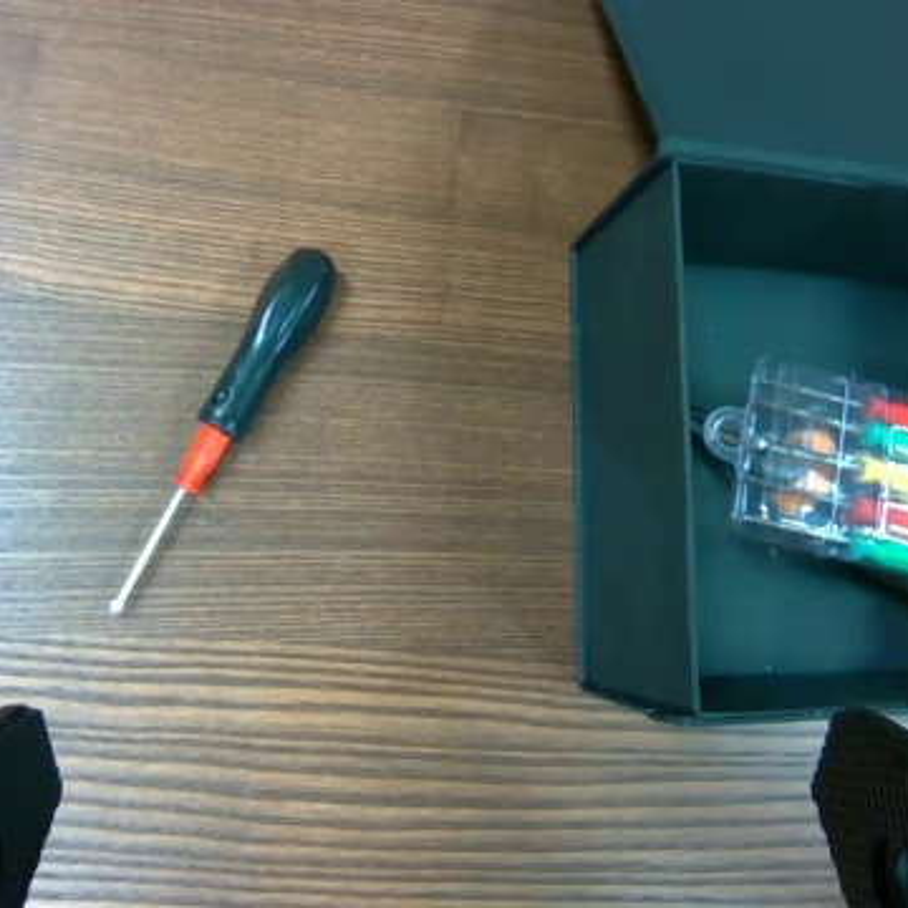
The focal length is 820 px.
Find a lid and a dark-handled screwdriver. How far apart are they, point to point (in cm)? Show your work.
Lid: at (871, 89), depth ~ 31.0 cm
Dark-handled screwdriver: at (298, 291), depth ~ 29.3 cm
Gap in the image plane ~ 23.0 cm
Depth gap = 31.0 - 29.3 = 1.7 cm
Distance = sqrt(gap in the image plane**2 + depth gap**2) = sqrt(23.0**2 + 1.7**2) = 23.1 cm
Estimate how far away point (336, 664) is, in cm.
29.7
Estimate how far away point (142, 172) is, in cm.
30.6
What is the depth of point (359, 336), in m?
0.315
